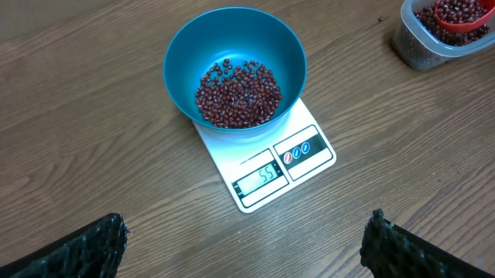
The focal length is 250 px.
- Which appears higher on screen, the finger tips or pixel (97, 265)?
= The finger tips
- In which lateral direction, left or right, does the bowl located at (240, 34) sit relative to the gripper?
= left
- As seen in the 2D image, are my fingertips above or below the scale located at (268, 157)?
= Below
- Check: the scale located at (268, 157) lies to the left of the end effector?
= No
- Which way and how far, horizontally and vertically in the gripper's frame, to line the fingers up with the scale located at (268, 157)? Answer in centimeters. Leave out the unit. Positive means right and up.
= 2.7, -10.1
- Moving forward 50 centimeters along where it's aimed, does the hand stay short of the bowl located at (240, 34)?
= No
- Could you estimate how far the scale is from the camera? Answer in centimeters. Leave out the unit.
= 34.2
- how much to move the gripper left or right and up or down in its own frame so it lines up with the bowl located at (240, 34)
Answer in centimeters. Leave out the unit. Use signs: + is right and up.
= -1.2, 5.0
